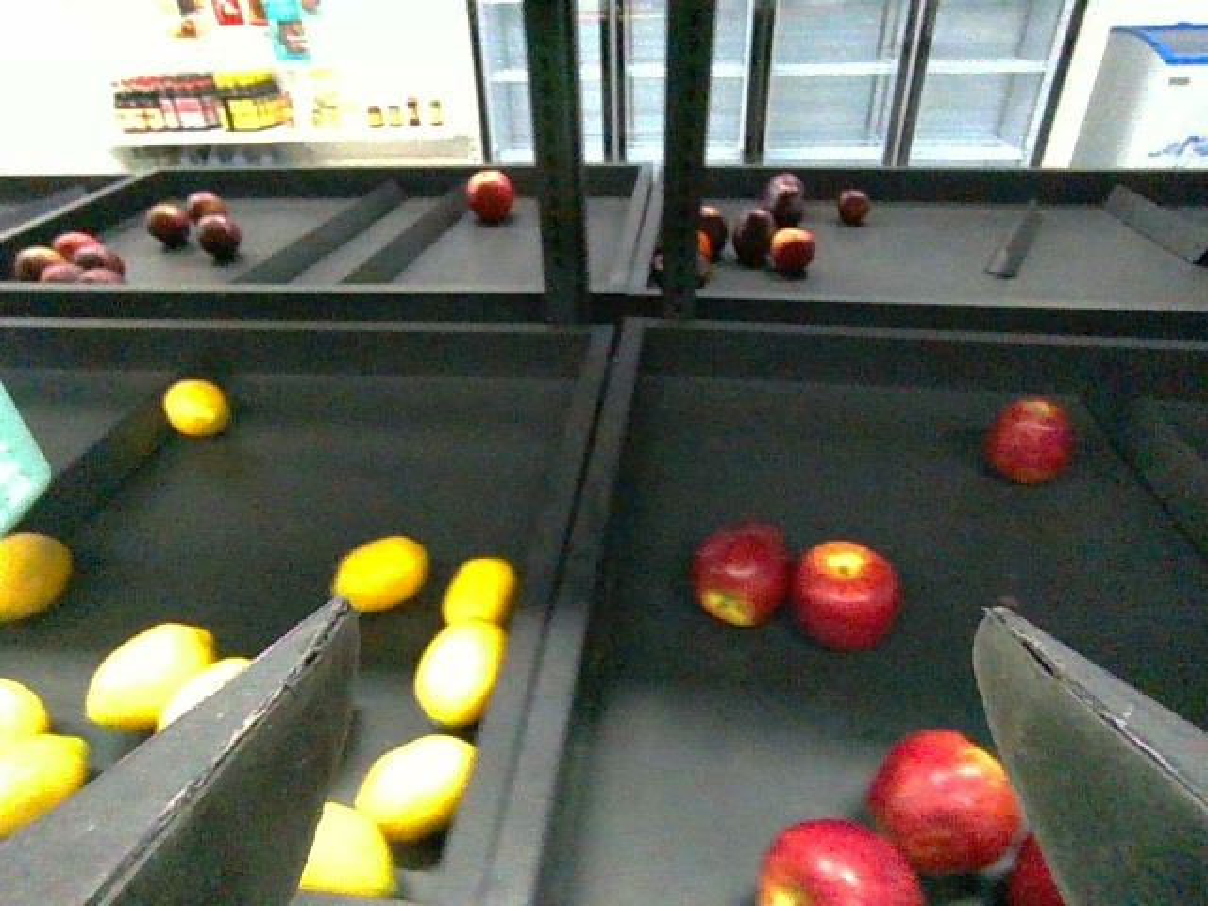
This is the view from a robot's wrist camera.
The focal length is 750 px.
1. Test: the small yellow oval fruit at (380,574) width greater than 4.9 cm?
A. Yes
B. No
A
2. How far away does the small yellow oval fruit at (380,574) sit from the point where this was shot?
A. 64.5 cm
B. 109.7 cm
A
